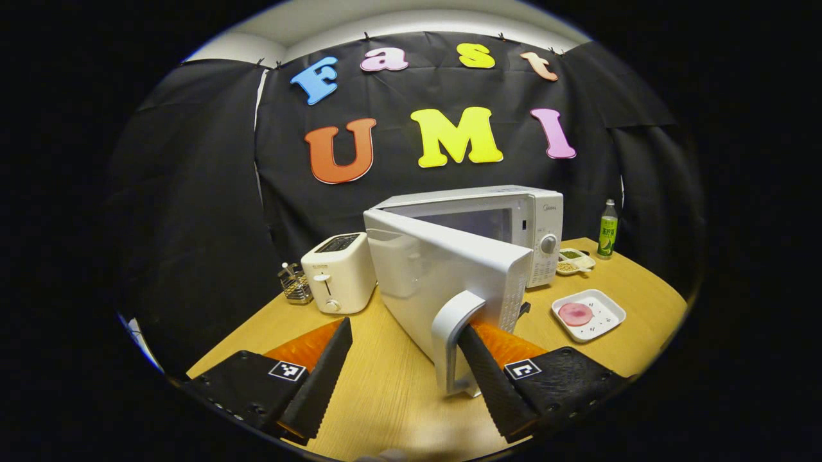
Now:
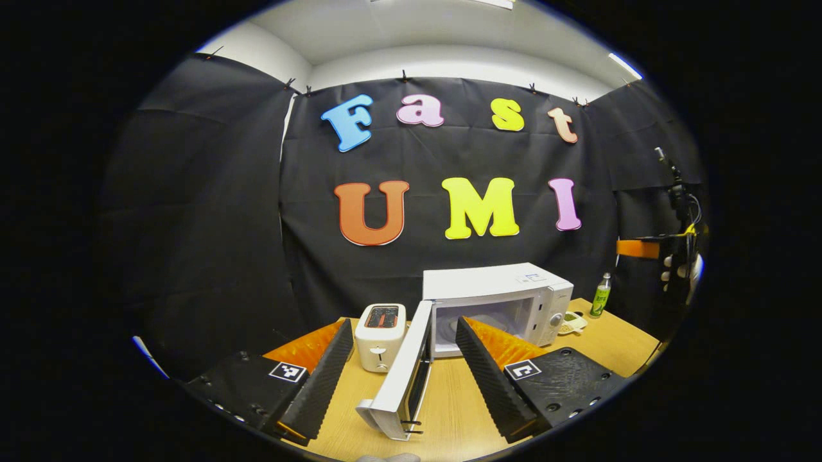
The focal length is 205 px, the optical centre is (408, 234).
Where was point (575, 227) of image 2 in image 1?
[569, 156]
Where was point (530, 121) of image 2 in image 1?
[501, 61]
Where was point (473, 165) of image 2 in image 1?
[443, 98]
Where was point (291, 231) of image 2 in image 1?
[268, 182]
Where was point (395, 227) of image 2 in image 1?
[364, 160]
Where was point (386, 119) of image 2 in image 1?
[352, 72]
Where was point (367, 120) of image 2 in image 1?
[333, 75]
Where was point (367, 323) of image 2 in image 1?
[320, 250]
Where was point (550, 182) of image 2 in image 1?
[532, 111]
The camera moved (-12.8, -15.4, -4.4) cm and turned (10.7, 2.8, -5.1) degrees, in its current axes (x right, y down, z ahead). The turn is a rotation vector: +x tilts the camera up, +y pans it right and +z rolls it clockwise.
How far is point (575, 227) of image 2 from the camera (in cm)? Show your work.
In image 1: (569, 156)
Lens distortion: too large to triangulate
Depth by eye ~ 78.1 cm
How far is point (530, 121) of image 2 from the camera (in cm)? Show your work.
In image 1: (501, 61)
Lens distortion: too large to triangulate
Depth by eye ~ 79.7 cm
